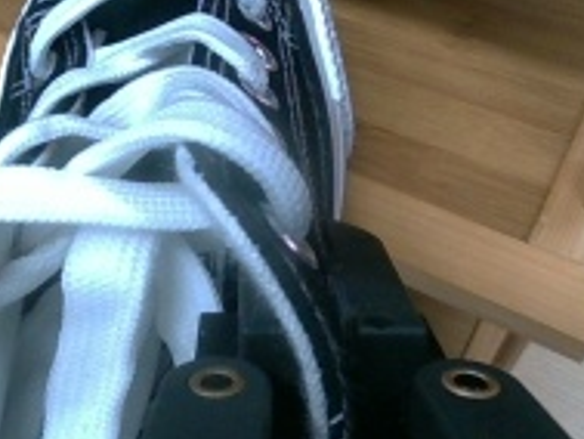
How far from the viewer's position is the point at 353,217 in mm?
175

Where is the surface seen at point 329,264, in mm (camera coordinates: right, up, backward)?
(5, -7, -98)

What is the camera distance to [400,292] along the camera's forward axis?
8.9cm

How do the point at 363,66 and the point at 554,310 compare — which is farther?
the point at 363,66

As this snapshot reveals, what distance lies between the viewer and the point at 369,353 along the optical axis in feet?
0.263

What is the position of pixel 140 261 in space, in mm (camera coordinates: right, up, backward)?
(-22, -6, -96)

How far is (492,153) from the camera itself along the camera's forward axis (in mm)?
191

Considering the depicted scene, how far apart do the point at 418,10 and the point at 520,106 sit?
0.052 meters

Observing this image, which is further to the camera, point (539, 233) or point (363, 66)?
point (363, 66)

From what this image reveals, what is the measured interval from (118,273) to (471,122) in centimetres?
13.2

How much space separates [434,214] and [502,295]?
0.087 feet

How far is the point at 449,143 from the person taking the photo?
193 millimetres

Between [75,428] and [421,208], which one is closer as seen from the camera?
[75,428]

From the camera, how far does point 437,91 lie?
0.676 ft

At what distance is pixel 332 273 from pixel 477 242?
3.29 inches

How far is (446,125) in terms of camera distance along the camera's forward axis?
0.197 metres

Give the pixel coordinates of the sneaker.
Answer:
(156, 109)

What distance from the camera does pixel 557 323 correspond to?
0.514 ft
